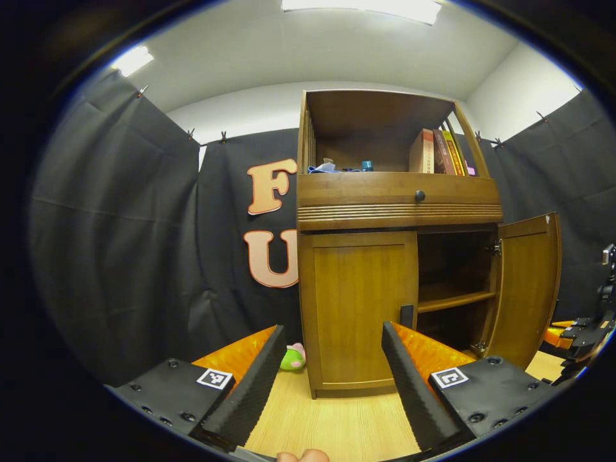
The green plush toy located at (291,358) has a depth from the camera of 26.2 inches.
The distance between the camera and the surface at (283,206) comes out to 40.4 inches.
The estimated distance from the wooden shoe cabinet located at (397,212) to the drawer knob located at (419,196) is 2.7 inches.
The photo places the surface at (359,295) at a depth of 17.3 inches.
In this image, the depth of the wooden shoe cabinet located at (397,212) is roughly 17.2 inches.
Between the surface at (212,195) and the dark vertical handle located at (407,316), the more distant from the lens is the surface at (212,195).
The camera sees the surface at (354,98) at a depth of 24.9 inches.
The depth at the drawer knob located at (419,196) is 16.4 inches.
